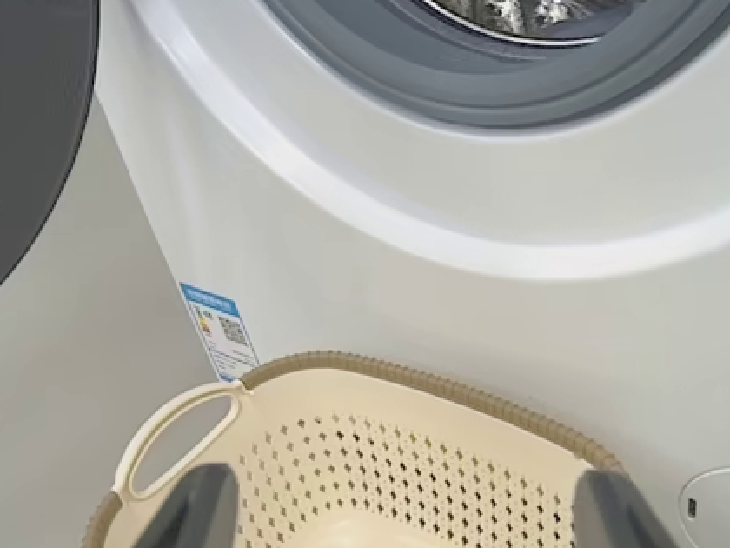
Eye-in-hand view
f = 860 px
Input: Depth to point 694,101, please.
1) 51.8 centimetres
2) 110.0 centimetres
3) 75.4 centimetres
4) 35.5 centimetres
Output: 4)
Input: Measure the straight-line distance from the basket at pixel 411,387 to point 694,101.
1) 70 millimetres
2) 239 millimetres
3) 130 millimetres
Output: 2)
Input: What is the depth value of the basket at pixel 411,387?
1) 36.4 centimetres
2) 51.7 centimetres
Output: 2)
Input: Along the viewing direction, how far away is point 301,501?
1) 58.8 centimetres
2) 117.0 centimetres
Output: 1)
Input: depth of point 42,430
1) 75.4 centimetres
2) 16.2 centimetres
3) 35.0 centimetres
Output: 1)
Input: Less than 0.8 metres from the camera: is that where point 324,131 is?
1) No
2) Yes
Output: 2)
